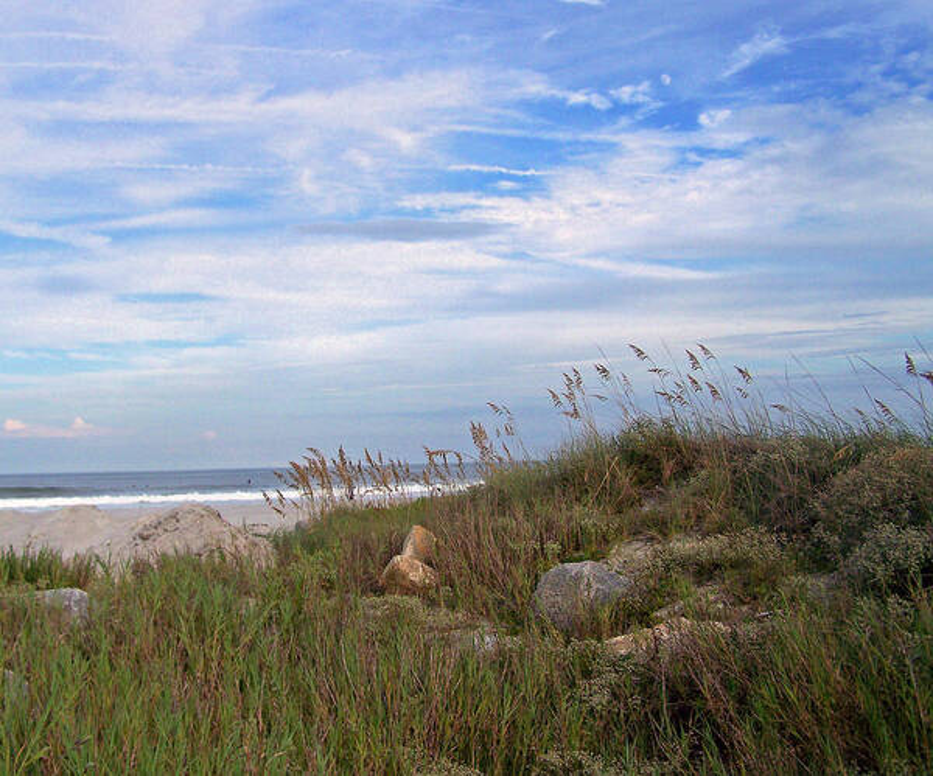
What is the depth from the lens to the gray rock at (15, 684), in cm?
366.6
